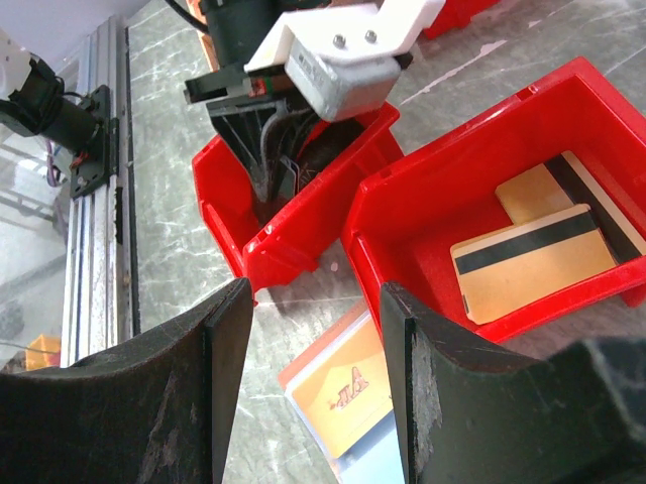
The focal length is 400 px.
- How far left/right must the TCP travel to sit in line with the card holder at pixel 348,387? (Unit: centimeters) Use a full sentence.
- The arm's lateral step to align the jaws with the card holder at pixel 348,387 is 1.5 cm to the right.
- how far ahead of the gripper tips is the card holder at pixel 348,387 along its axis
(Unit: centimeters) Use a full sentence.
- To be level with the card holder at pixel 348,387, the gripper must still advance 1.2 cm.
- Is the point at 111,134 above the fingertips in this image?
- Yes.
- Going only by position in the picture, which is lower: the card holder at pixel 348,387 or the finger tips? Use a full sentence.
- In the picture, the card holder at pixel 348,387 appears lower than the finger tips.
